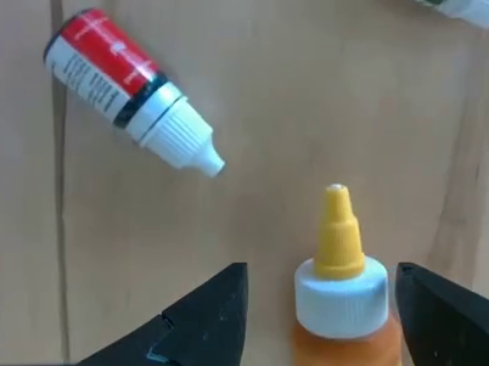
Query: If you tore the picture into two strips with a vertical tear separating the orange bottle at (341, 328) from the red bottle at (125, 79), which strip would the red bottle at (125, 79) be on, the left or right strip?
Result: Left
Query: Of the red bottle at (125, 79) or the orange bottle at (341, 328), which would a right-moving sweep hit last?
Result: The orange bottle
